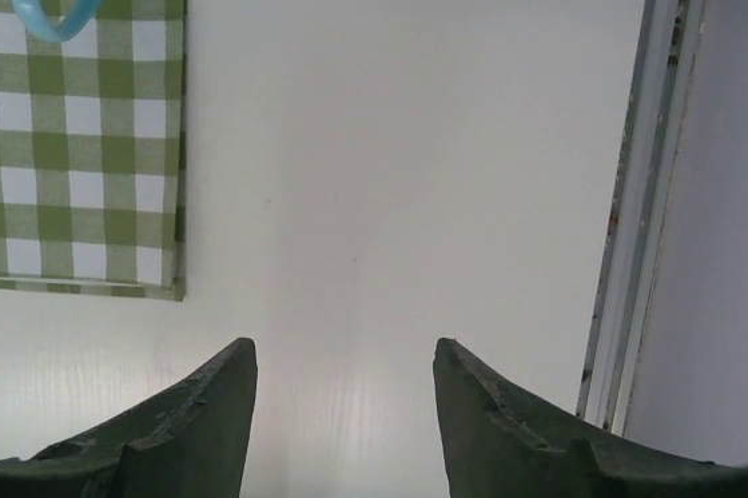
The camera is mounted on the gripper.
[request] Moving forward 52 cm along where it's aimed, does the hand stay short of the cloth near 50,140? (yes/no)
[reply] No
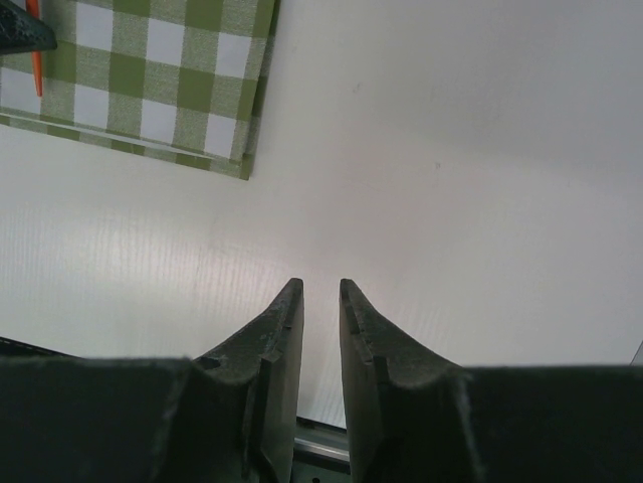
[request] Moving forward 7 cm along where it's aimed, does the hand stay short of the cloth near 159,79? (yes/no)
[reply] Yes
